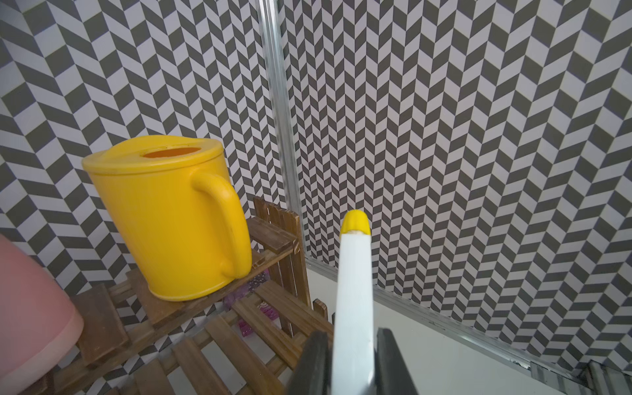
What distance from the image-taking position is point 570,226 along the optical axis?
13.67 inches

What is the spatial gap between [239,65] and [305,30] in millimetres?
158

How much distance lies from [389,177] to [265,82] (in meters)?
0.368

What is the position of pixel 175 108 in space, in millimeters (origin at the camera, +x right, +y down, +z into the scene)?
(-281, -169, 408)

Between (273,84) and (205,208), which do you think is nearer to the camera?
(205,208)

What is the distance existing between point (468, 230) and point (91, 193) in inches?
26.06

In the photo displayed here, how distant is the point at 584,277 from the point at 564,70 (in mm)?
308

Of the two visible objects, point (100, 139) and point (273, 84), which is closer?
point (100, 139)

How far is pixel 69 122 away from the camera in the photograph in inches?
12.29

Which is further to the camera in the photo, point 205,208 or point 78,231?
point 78,231

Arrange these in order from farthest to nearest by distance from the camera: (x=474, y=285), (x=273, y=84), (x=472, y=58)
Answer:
1. (x=273, y=84)
2. (x=474, y=285)
3. (x=472, y=58)

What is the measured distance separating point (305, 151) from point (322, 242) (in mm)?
271

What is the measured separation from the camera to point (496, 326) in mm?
474

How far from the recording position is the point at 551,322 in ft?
1.364

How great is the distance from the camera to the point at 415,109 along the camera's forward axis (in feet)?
1.335

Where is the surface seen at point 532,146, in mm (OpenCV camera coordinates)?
(313, -84, 336)

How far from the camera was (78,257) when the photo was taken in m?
0.356

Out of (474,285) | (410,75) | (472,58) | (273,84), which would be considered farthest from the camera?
(273,84)

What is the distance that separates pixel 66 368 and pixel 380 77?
522mm

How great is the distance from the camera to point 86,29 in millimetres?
303

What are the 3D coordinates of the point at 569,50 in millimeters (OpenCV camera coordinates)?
(309, -186, 281)

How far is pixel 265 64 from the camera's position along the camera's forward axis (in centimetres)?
52.3

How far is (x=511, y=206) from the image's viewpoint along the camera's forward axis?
381mm
